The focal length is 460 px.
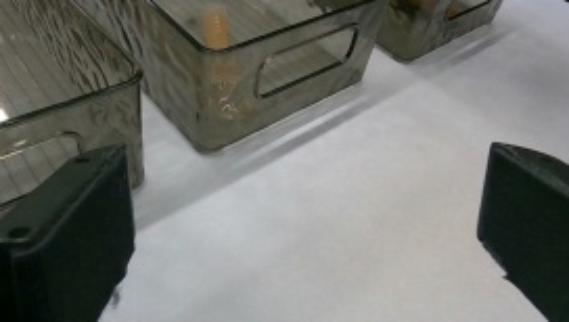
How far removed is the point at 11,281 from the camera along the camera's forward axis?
0.062 metres

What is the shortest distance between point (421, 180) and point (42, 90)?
0.249m

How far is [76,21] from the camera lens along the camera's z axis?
239 millimetres

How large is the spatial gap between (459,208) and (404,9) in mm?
163

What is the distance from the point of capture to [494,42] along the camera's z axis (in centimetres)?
42.4

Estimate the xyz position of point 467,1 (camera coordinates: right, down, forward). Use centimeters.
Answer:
(16.1, -14.1, 39.5)

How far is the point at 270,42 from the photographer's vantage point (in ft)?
0.782

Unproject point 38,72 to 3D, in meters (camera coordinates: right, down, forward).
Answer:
(-0.166, -0.060, 0.297)

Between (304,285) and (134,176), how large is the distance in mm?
105

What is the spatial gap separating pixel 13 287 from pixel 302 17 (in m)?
0.342

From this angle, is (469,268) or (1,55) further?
(1,55)

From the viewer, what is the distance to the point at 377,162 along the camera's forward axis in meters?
0.294

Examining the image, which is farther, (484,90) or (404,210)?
(484,90)

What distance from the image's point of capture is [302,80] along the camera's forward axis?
0.288m

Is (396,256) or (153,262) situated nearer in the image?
(153,262)

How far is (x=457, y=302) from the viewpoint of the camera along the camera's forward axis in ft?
0.773

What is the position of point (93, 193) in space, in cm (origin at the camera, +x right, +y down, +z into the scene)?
(-3.4, 0.6, 7.9)

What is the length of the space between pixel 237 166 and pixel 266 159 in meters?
0.019

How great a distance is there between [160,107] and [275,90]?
0.077 meters

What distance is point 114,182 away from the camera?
89mm

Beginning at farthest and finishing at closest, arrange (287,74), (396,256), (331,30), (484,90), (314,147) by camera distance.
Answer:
(484,90) > (287,74) > (314,147) > (331,30) > (396,256)

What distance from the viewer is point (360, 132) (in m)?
0.311

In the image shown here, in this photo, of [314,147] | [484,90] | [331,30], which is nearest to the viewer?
[331,30]
